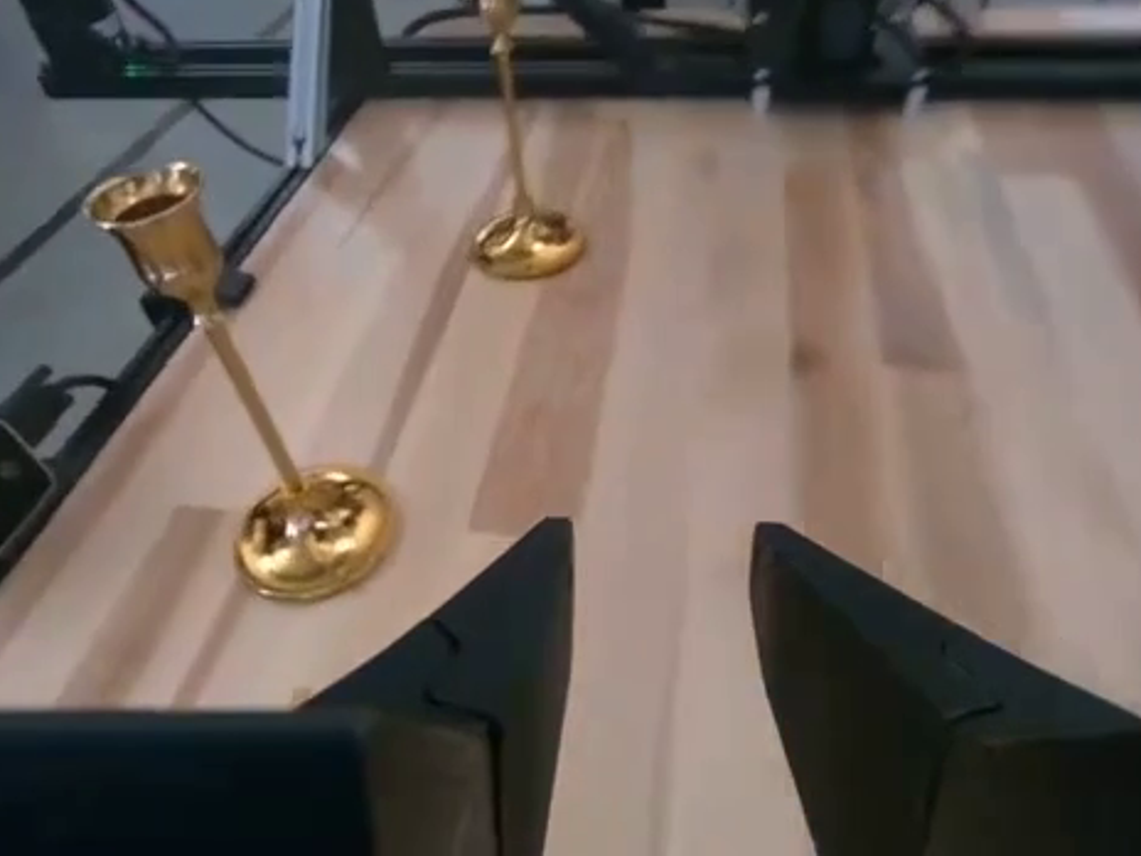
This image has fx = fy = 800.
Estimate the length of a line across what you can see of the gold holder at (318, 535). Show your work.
Physical size ~ 16.0 cm
Edge pixels: (136, 176), (342, 588)
Size in pixels = sqrt((342 - 136)**2 + (588 - 176)**2) = 461 px
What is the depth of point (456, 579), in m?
0.306
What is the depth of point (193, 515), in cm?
33.6
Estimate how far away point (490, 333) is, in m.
0.408
